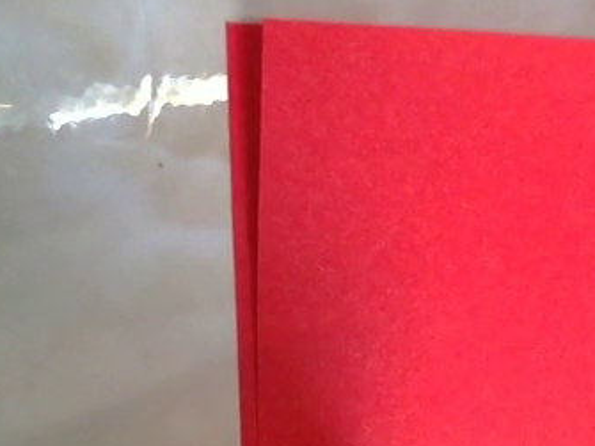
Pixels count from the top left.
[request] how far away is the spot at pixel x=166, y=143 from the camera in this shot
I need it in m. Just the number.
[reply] 0.066
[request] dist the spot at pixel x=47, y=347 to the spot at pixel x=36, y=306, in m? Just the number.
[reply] 0.004
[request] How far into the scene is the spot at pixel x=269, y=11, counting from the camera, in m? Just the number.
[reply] 0.070
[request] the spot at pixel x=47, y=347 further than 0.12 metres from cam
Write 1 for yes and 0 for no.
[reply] 0
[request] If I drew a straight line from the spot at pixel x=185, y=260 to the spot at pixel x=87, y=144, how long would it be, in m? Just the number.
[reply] 0.014
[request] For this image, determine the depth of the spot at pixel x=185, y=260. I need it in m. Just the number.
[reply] 0.070
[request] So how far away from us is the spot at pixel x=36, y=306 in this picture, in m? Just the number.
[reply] 0.062
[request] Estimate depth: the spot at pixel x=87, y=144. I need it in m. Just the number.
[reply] 0.063
